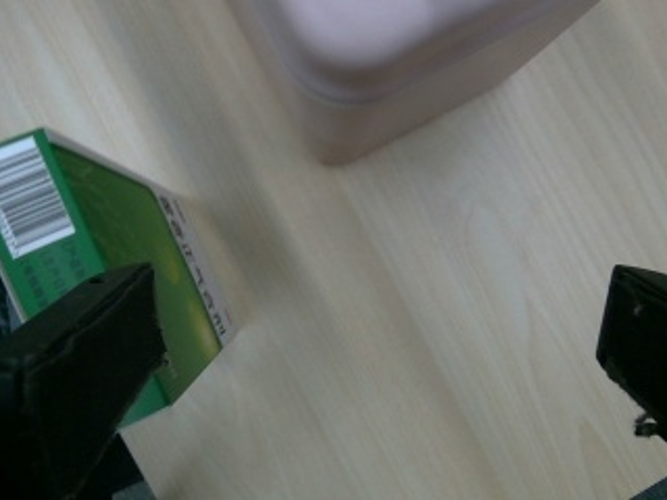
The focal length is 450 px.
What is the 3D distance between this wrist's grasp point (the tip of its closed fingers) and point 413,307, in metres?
0.175

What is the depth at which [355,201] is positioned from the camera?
279 mm

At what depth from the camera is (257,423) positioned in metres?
0.276

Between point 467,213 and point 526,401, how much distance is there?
0.407ft

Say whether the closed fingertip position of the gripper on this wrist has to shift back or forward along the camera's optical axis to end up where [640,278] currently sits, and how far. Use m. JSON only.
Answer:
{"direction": "back", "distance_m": 0.034}

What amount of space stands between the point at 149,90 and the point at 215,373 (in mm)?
176

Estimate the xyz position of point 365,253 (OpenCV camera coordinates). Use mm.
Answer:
(20, 2, 279)

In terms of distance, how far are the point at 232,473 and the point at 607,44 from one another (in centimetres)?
35.9

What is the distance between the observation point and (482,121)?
0.283 m

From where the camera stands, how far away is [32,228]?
5.20 inches

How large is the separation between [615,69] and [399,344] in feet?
0.739

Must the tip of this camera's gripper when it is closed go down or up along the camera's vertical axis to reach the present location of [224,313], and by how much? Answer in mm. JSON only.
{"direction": "down", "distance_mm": 30}

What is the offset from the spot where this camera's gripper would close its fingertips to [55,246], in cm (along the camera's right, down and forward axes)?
(-9.2, -0.7, 2.1)

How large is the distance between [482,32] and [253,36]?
158 millimetres

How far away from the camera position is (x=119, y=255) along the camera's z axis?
0.147 metres

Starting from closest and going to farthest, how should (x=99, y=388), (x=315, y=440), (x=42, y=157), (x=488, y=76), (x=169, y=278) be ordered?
(x=99, y=388) < (x=42, y=157) < (x=169, y=278) < (x=488, y=76) < (x=315, y=440)

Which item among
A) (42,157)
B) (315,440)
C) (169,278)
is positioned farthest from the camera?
(315,440)

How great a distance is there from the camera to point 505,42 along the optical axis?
0.166 m

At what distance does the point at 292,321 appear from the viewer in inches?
10.90

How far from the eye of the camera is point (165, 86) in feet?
0.901

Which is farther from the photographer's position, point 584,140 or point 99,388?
point 584,140

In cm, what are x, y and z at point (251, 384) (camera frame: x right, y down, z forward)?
(-5.0, 8.2, 27.6)

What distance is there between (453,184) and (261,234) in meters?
0.123

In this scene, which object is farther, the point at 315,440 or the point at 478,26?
the point at 315,440

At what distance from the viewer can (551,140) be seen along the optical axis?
0.935 ft

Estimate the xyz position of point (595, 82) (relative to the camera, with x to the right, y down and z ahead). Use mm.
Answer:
(168, -108, 287)
